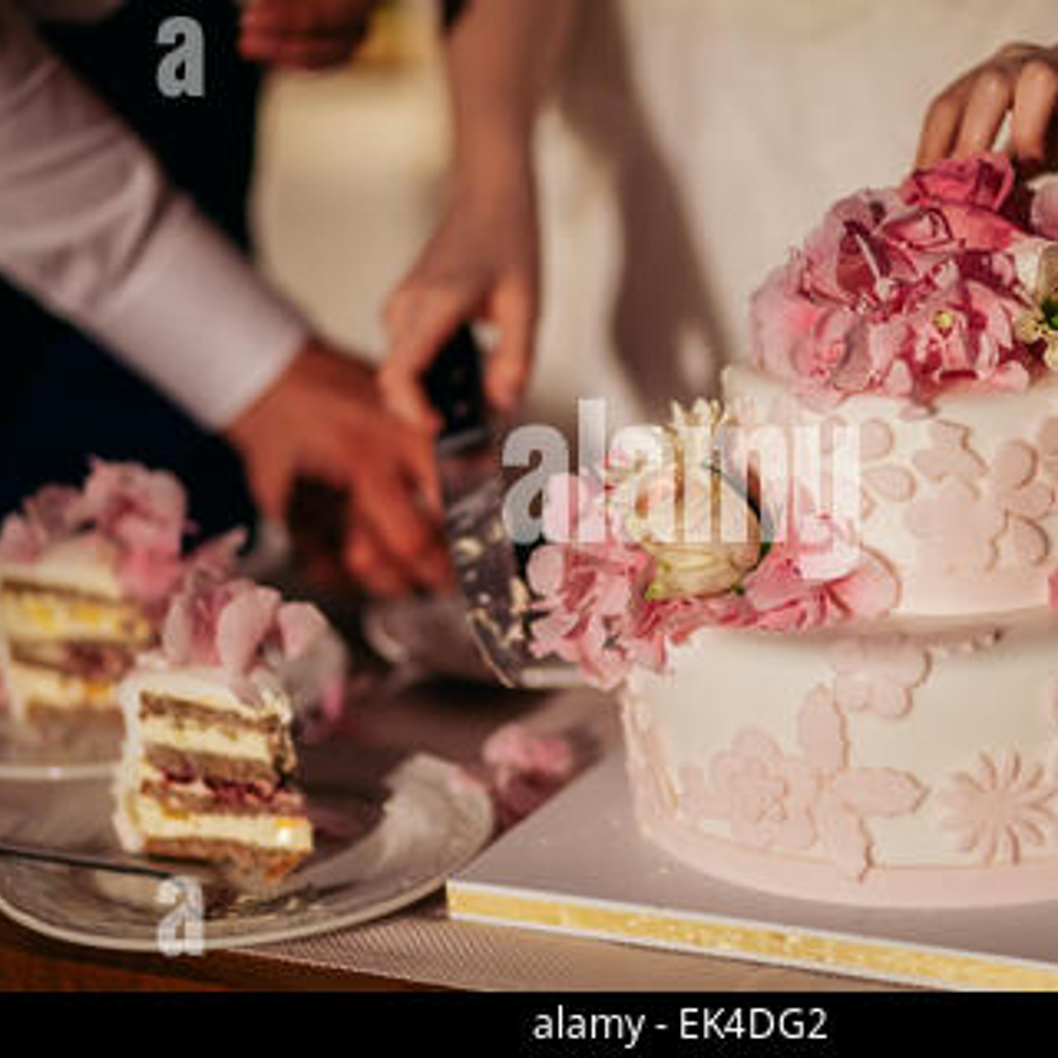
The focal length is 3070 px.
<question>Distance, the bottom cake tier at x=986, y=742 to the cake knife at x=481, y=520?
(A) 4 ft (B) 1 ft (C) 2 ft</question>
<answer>B</answer>
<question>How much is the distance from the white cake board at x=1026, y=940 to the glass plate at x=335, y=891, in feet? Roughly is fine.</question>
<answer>1 ft</answer>
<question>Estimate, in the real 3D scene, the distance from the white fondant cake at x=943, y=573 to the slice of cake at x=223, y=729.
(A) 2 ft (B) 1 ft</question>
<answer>B</answer>
